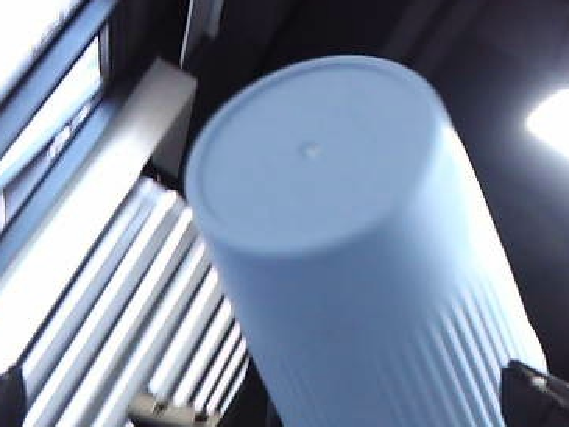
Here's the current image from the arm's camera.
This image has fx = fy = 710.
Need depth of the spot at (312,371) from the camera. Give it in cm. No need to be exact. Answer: 18 centimetres
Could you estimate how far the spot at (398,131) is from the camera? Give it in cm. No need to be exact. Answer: 17 centimetres
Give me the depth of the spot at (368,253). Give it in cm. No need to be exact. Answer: 16 centimetres
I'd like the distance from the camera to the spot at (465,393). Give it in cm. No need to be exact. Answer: 18 centimetres
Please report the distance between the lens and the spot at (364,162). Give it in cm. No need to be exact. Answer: 17 centimetres
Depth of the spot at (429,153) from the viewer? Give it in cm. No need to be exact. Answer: 16 centimetres
